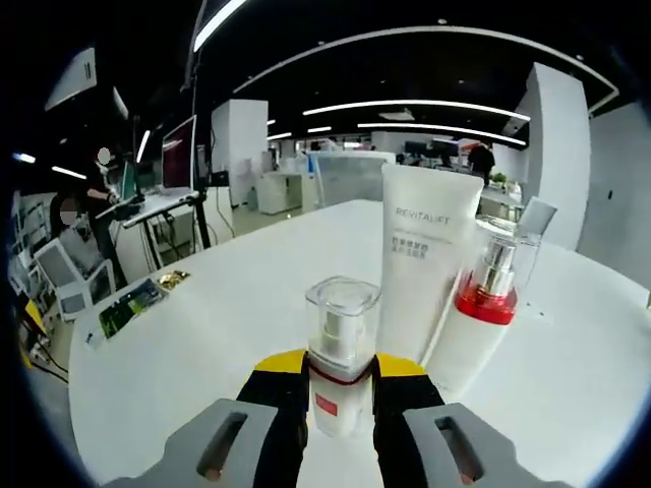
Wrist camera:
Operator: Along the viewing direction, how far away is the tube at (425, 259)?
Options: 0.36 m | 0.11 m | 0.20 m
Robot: 0.11 m
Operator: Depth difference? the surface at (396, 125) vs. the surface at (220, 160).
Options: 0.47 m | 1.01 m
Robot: 1.01 m
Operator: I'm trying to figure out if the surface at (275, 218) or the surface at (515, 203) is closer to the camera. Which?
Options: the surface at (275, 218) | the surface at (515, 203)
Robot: the surface at (515, 203)
